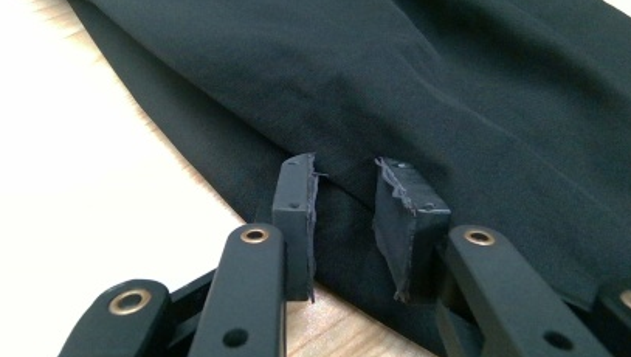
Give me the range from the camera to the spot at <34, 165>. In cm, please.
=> 11.9 cm.
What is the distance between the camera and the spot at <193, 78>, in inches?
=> 4.9 in.
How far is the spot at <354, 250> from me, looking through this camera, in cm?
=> 10.2 cm.
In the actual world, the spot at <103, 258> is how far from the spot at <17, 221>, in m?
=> 0.032 m.
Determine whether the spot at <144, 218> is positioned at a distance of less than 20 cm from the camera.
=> Yes.
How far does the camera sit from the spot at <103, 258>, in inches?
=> 4.3 in.
